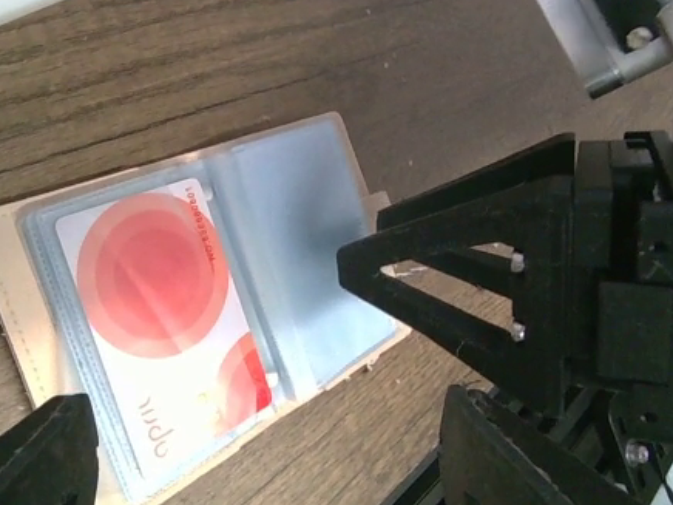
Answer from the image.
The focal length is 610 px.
the red-circled card at pixel x=158, y=294 offset left or right: left by 0.036 m
the red circle at pixel x=152, y=263 horizontal side vs hand: left
